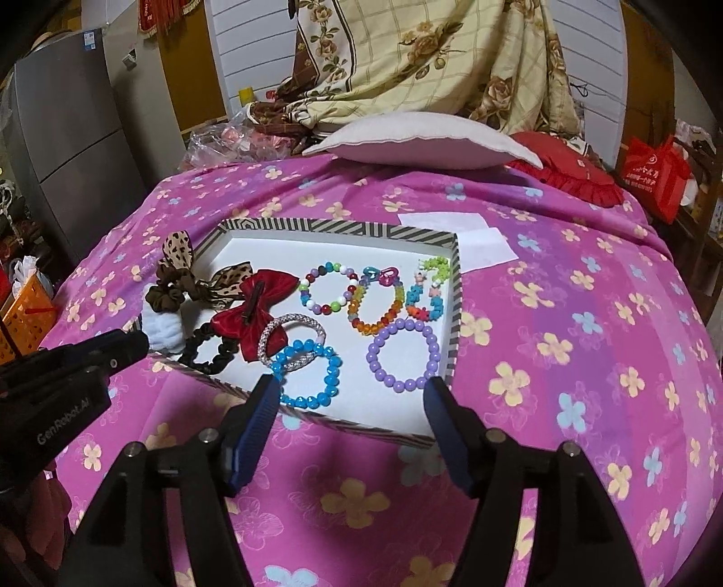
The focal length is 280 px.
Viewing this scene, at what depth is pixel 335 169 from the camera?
1.737ft

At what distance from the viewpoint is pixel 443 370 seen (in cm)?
20.6

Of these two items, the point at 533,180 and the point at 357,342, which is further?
the point at 533,180

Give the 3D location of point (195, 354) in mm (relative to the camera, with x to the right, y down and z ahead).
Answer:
(-160, 48, 255)

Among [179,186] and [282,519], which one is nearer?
[282,519]

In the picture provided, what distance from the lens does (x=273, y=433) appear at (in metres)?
0.201

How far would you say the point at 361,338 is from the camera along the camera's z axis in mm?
253

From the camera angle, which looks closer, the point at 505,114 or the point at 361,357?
the point at 361,357

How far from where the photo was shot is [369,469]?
17.6 cm

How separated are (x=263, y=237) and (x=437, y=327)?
0.272m

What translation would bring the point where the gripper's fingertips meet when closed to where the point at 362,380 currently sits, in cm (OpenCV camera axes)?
(1.0, 2.3, 9.6)

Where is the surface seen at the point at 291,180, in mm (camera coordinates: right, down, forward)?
(-114, -255, 498)

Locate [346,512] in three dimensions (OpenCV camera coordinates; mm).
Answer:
(-1, 143, 156)

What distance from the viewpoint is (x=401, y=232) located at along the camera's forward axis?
31.1cm

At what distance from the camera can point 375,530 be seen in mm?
144

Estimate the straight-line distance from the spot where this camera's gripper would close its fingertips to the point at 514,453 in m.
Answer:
0.082

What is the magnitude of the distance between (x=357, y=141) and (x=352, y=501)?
1.600 ft

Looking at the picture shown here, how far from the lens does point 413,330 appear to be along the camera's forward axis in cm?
25.3

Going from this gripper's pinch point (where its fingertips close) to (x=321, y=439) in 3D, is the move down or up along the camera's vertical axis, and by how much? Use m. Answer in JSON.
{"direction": "down", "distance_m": 0.064}

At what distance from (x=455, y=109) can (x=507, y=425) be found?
879 mm

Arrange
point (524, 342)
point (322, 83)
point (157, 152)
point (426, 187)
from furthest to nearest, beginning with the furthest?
1. point (157, 152)
2. point (322, 83)
3. point (426, 187)
4. point (524, 342)

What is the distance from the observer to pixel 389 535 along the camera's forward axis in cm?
14.1

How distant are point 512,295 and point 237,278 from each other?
1.046 ft

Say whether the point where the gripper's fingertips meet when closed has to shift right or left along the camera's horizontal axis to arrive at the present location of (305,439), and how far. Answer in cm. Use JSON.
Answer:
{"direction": "left", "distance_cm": 3.5}

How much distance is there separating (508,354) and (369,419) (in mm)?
141

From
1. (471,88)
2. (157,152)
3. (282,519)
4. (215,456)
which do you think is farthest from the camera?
(157,152)

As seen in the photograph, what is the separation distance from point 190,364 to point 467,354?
270mm
